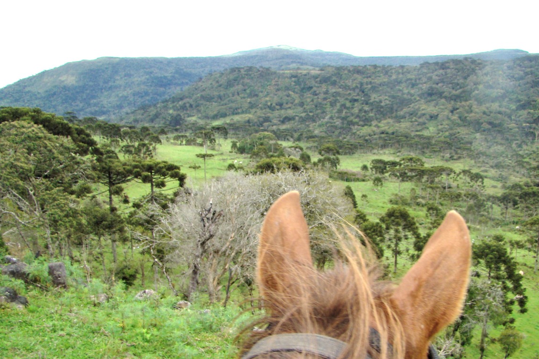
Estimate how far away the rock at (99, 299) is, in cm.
602.7
